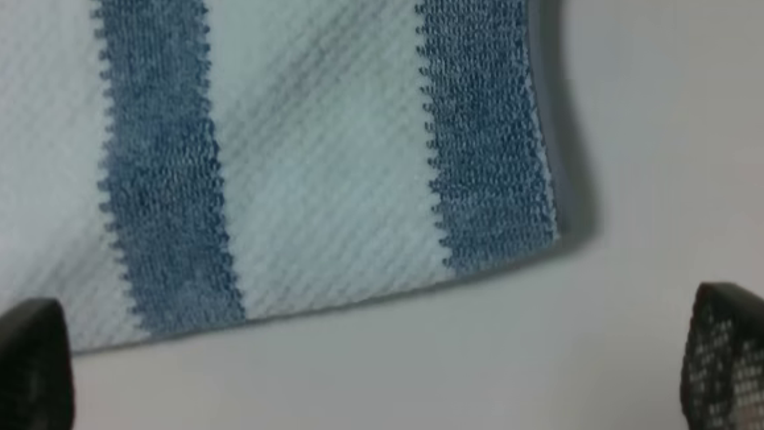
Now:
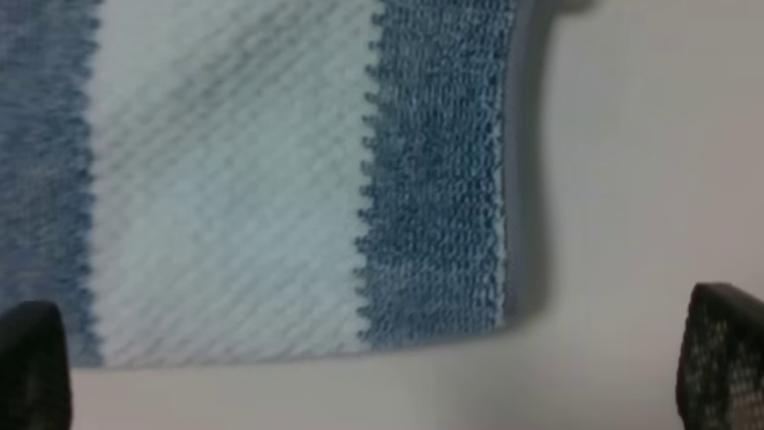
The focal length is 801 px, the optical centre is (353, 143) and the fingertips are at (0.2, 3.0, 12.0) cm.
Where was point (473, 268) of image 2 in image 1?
[526, 190]
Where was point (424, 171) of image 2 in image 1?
[475, 122]
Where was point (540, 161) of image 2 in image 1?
[571, 109]
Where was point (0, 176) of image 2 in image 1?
[153, 170]
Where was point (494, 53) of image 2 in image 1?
[516, 21]
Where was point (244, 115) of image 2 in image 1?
[328, 99]
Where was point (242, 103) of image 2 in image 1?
[324, 90]
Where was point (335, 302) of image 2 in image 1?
[421, 237]
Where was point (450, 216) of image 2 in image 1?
[501, 153]
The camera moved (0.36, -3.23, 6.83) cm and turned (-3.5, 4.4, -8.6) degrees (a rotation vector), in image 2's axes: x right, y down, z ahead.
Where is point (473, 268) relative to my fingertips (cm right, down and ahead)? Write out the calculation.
Same point in image 1: (526, 190)
Lens distortion: small
Corrected for the turn = (526, 190) rotated by (3.5, -4.4, 8.6) degrees = (457, 161)
Shift in y = 161 − 268 = -107 px
Pixels from centre = 161 − 143 = 18 px
Depth = (focal length × move down − pixels from centre × move ahead) / shift = (801 × (-3.23) − 18 × 6.83) / (-107) = (-2587.23 − 122.94) / (-107) = -2710.17 / (-107) = 25.3 cm
Right of the camera = (x − centre x) × depth / focal length = (473 − 353) × 25.3 / 801 = 3.8 cm
Down from the camera = (y − centre y) × depth / focal length = (268 − 143) × 25.3 / 801 = 3.9 cm
From the fingertips = (right, down, depth) − fingertips = (3.8, 3.9, 25.3) − (0.2, 3.0, 12.0) = (3.6, 0.9, 13.3) cm
Between the fingers? no
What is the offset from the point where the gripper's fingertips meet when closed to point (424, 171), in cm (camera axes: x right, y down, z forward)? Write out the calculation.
Same point in image 1: (475, 122)
Lens distortion: small
Corrected for the turn = (475, 122) rotated by (3.5, -4.4, 8.6) degrees = (419, 87)
Shift in y = 87 − 171 = -84 px
Pixels from centre = 87 − 143 = -56 px
Depth = (focal length × move down − pixels from centre × move ahead) / shift = (801 × (-3.23) − (-56) × 6.83) / (-84) = (-2587.23 − (-382.48)) / (-84) = -2204.75 / (-84) = 26.2 cm
Right of the camera = (x − centre x) × depth / focal length = (424 − 353) × 26.2 / 801 = 2.3 cm
Down from the camera = (y − centre y) × depth / focal length = (171 − 143) × 26.2 / 801 = 0.9 cm
From the fingertips = (right, down, depth) − fingertips = (2.3, 0.9, 26.2) − (0.2, 3.0, 12.0) = (2.1, -2.1, 14.2) cm
Between the fingers? no
